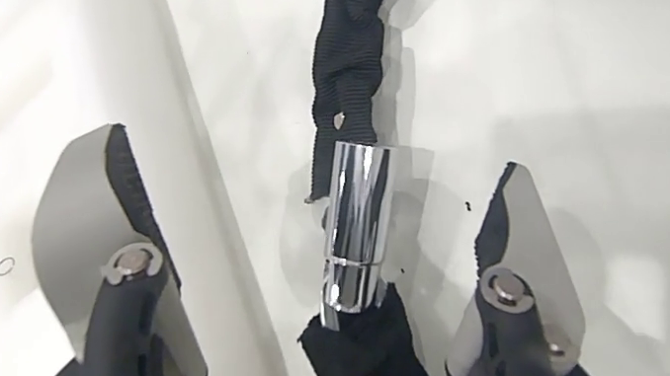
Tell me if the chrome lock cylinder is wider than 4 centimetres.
no
